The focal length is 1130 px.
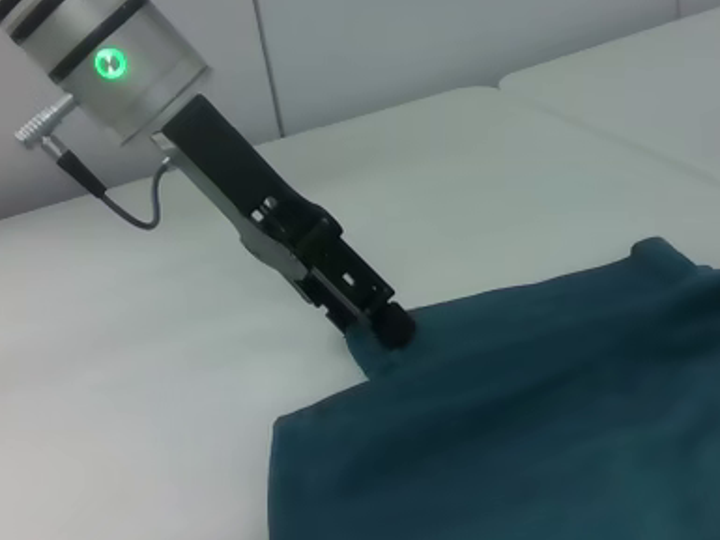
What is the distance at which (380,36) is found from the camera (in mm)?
918

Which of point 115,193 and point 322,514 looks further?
point 115,193

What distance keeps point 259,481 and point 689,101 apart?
483mm

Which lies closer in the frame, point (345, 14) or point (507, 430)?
point (507, 430)

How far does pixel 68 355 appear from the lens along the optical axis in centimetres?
64.0

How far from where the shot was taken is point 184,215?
79.7cm

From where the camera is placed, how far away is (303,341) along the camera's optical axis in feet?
2.00

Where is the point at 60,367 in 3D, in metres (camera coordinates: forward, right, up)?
(0.630, -0.163, -0.053)

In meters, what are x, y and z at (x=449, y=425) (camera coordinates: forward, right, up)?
(0.511, 0.040, -0.070)

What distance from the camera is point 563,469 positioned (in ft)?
1.55

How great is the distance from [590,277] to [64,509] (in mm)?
294

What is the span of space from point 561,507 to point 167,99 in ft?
0.76

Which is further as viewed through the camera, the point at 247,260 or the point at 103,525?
the point at 247,260

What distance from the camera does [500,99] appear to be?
902mm

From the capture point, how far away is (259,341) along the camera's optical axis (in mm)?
618

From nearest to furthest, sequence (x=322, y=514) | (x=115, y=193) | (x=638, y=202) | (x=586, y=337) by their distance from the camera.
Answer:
(x=322, y=514) → (x=586, y=337) → (x=638, y=202) → (x=115, y=193)

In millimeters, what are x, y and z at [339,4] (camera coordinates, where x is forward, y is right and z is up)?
(894, -16, 211)

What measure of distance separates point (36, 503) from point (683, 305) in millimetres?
321

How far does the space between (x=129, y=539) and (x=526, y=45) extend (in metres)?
0.62

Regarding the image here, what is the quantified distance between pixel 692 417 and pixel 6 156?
55.9 cm

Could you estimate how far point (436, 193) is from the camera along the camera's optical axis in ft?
2.49

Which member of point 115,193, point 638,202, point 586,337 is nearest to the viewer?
point 586,337

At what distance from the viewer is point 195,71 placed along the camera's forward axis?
486mm
